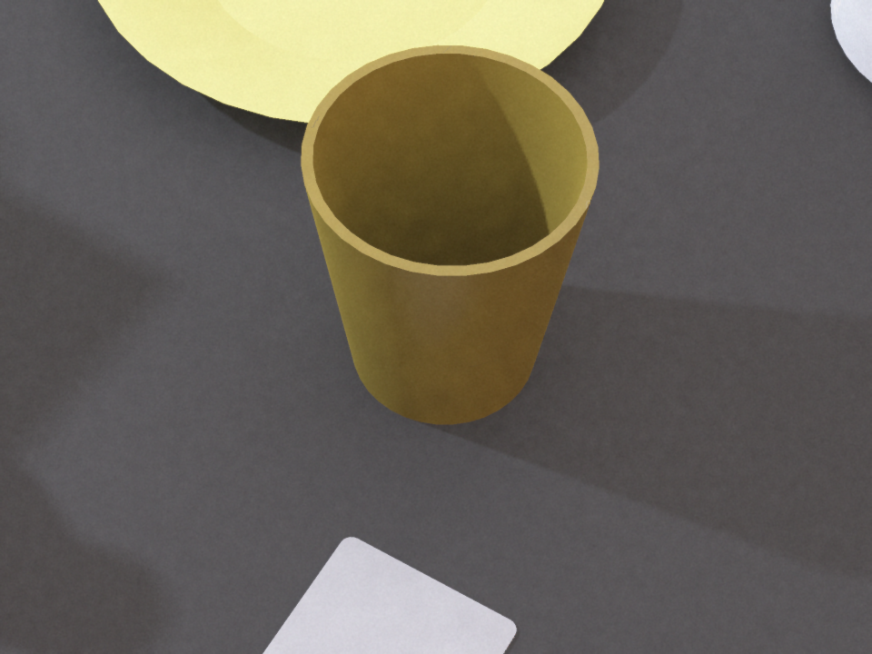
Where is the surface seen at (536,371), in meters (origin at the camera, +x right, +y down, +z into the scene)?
(0.029, 0.013, 0.581)

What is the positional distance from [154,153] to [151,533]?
0.440 ft

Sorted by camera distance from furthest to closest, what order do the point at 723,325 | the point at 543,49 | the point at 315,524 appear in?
the point at 543,49 > the point at 723,325 > the point at 315,524

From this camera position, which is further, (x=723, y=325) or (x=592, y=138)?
(x=723, y=325)

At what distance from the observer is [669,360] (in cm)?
58.4

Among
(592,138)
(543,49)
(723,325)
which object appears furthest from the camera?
(543,49)

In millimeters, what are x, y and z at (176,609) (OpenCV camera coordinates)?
(-69, 75, 537)

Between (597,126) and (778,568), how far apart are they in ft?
0.528

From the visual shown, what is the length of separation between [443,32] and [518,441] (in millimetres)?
153

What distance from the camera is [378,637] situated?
0.532 meters

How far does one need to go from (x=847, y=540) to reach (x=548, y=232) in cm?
11.7

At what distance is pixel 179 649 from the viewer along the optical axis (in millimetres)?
530

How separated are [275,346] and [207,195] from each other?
0.060 m

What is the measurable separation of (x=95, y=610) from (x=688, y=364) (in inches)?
7.16

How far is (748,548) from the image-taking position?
1.804 feet

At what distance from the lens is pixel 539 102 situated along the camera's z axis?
0.534 metres

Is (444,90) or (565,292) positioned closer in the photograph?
(444,90)

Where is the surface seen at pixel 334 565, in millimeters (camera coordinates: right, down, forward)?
(-27, 64, 544)

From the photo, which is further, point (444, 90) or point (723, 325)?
point (723, 325)

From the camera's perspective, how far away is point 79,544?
547 mm

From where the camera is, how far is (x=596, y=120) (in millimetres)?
636

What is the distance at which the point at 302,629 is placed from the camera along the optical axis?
0.533 m

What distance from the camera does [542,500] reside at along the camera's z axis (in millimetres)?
557
